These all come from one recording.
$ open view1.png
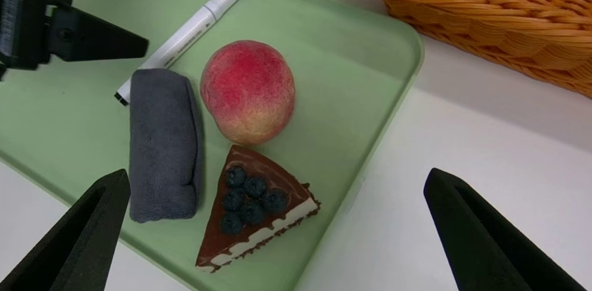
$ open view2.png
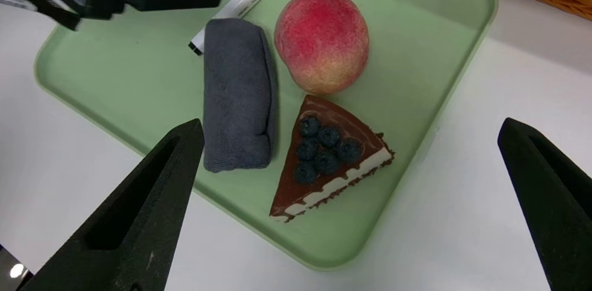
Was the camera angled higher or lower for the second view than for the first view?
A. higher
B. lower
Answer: B
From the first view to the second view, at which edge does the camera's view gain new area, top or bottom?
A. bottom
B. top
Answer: A
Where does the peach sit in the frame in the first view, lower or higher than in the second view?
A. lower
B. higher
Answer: A
